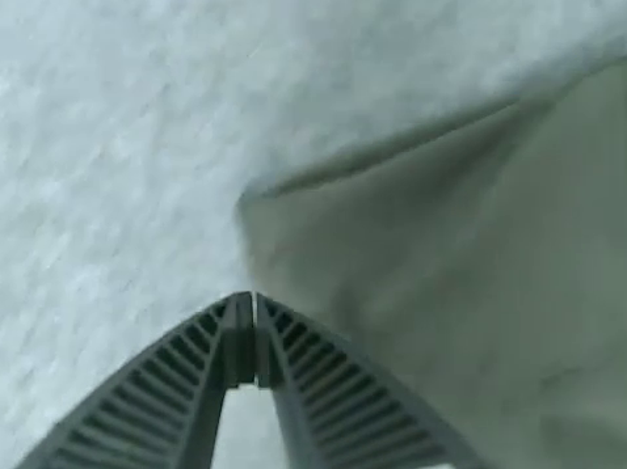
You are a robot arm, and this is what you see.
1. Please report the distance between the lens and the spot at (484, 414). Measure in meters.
0.228 m
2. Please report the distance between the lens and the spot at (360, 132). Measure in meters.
0.231 m
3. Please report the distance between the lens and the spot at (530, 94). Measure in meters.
0.232 m
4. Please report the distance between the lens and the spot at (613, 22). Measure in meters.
0.233 m
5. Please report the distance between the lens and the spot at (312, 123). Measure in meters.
0.231 m
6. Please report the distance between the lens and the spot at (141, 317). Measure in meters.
0.230 m
